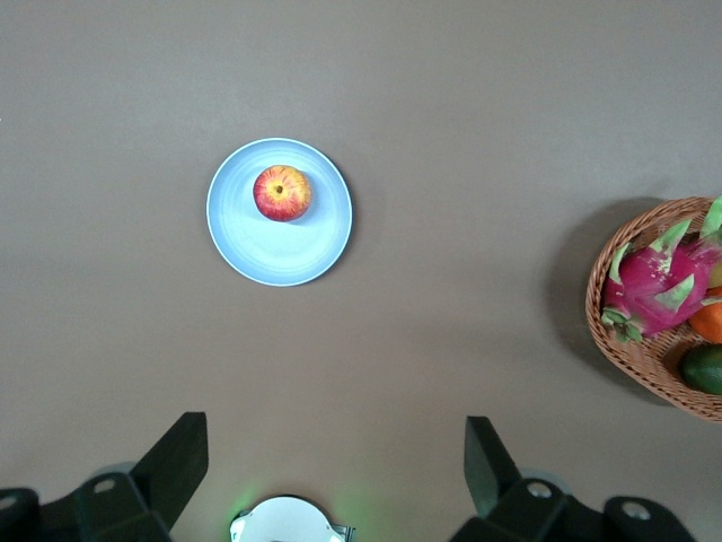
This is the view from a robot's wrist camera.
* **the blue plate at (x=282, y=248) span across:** 7.8 inches.
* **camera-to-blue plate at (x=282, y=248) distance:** 24.0 inches.
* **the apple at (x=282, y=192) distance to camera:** 21.3 inches.
